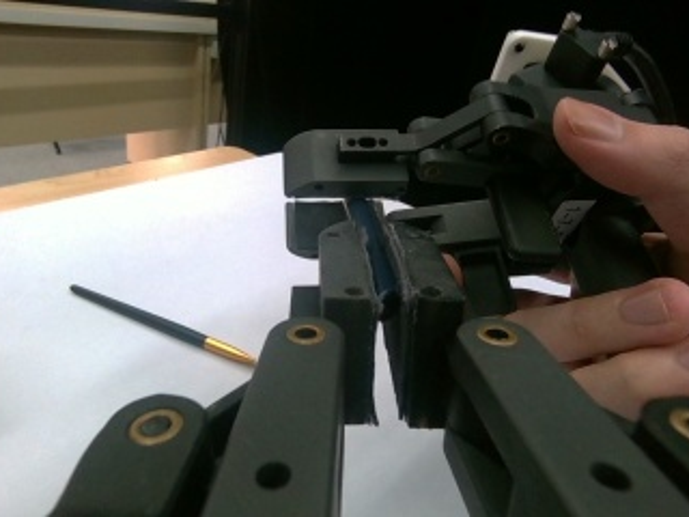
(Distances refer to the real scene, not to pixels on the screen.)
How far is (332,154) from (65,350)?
0.708 ft

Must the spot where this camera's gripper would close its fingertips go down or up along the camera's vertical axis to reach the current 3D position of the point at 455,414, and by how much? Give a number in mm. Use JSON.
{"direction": "down", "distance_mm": 25}

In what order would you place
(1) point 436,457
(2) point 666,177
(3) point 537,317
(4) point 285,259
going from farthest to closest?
(4) point 285,259, (1) point 436,457, (3) point 537,317, (2) point 666,177

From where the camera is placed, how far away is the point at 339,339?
2.90 inches

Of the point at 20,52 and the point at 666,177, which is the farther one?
the point at 20,52

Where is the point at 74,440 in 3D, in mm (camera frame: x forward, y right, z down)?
(220, -131, 88)

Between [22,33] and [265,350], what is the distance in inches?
65.54

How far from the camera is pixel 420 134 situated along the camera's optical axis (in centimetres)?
15.5

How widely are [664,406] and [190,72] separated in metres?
1.963

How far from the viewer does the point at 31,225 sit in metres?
0.378

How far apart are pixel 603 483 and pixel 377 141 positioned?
0.121m

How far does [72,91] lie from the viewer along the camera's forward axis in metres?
1.469

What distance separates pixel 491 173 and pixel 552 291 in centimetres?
31.2

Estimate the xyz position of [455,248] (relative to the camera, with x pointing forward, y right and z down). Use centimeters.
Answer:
(18.1, 4.2, -0.4)

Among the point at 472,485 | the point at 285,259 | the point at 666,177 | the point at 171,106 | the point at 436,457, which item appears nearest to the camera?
the point at 472,485

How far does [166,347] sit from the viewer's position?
0.285 meters

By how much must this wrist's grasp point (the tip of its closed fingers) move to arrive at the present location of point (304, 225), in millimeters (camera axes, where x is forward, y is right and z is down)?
(56, -19, -14)

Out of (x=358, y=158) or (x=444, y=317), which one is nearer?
(x=444, y=317)

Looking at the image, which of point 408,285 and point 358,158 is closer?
point 408,285

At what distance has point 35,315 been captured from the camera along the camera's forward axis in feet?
0.943

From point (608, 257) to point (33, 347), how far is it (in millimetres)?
295

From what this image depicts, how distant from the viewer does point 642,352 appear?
0.443ft

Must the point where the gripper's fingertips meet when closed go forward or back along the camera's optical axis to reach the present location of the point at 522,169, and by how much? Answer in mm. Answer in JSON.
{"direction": "forward", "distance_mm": 39}

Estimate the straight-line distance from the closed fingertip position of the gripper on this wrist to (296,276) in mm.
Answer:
271

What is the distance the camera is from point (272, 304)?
0.342 m

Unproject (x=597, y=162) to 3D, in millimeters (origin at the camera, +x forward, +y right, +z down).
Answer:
(133, 70, -27)

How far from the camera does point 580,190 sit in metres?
0.157
